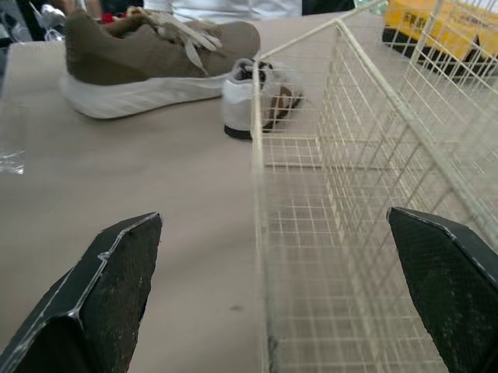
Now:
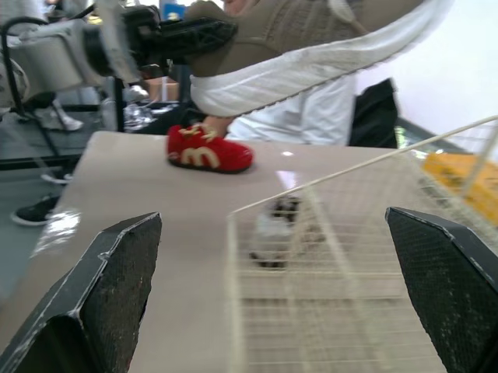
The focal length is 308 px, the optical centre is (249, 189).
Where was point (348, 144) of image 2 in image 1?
[302, 13]
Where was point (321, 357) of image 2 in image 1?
[318, 199]
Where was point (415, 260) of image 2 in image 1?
on the gripper
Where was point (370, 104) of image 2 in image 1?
out of view
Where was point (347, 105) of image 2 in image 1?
out of view
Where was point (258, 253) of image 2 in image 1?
[233, 125]
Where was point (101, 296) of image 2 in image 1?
on the gripper
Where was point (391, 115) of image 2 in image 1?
out of view
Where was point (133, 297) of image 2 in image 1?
on the gripper
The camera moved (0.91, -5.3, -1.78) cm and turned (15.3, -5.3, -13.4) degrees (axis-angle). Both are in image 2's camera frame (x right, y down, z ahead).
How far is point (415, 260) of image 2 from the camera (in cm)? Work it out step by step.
In image 1: it moves with the camera, so can't triangulate
Depth: about 8.4 cm
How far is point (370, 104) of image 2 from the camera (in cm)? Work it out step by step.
In image 1: out of view, so can't triangulate
Depth: about 84.8 cm
